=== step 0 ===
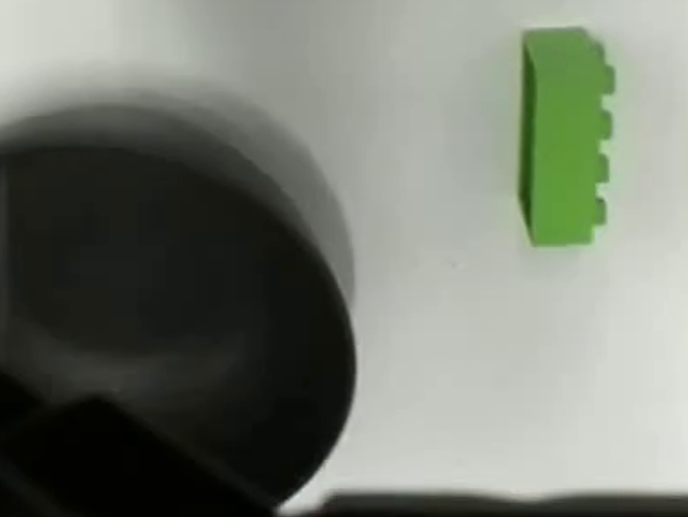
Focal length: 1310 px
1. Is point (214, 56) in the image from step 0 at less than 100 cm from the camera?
yes
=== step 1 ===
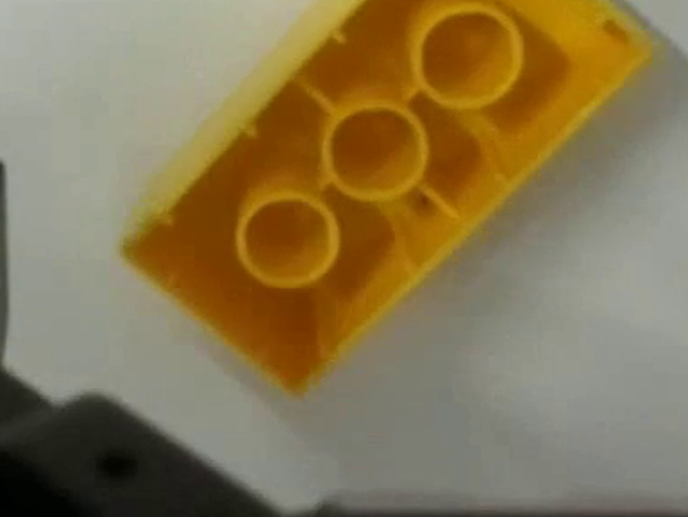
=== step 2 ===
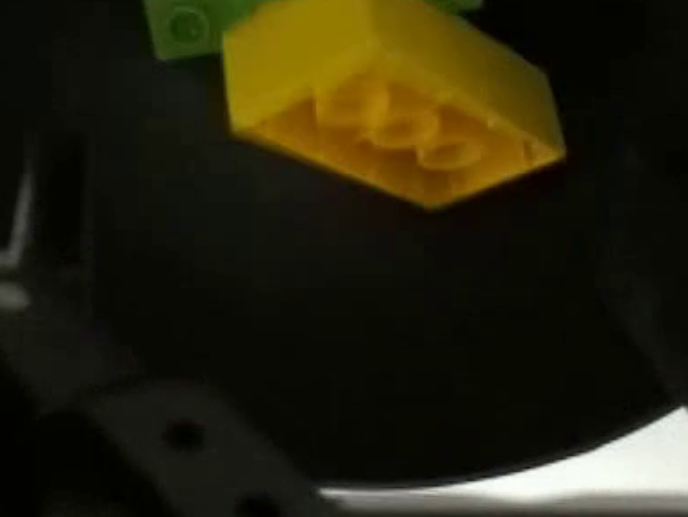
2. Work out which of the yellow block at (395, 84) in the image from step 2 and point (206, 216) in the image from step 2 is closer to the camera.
the yellow block at (395, 84) in the image from step 2
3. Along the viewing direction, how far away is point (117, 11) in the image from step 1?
18.1 cm
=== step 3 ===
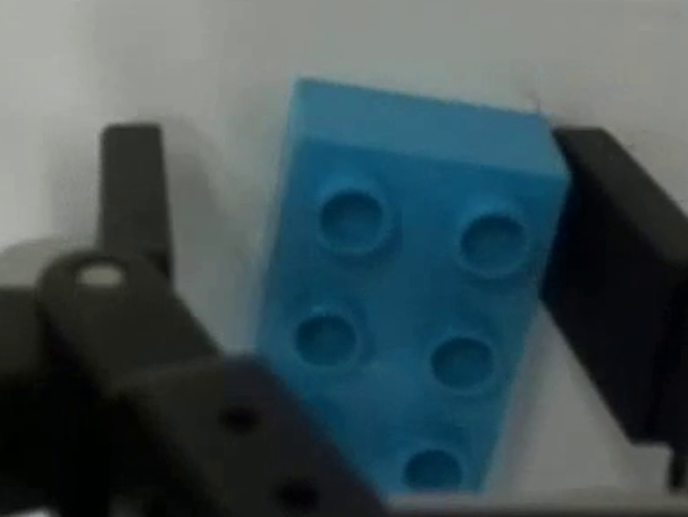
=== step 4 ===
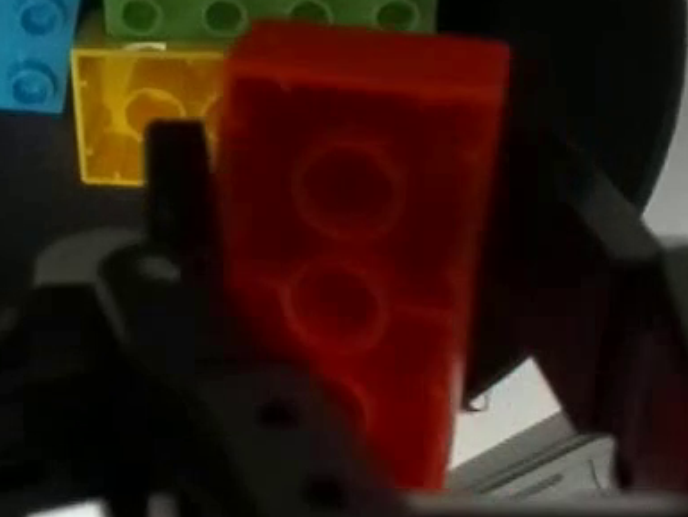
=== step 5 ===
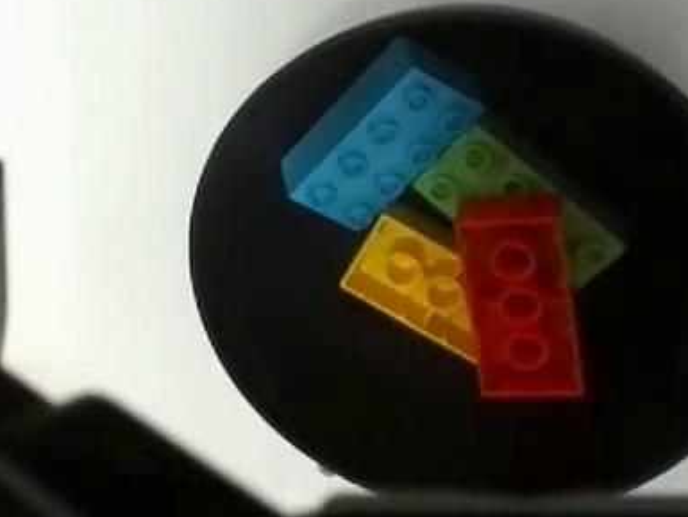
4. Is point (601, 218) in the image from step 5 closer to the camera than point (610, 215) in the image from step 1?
no
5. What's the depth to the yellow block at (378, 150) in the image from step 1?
16.9 cm
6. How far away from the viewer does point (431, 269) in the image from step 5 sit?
43.0 cm
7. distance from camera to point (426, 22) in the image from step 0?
43.5 cm
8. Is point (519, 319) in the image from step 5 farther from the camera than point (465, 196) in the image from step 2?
yes
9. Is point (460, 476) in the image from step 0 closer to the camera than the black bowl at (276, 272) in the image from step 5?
no
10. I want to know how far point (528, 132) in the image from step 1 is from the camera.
17.0 cm
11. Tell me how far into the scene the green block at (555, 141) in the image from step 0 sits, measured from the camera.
42.9 cm
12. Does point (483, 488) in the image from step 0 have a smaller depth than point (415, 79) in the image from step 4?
no
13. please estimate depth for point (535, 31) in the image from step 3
16.8 cm
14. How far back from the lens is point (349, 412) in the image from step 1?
20.6 cm
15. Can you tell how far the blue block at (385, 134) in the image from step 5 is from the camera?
39.8 cm
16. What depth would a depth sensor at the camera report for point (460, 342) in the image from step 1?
20.2 cm
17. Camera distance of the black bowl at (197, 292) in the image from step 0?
46.7 cm
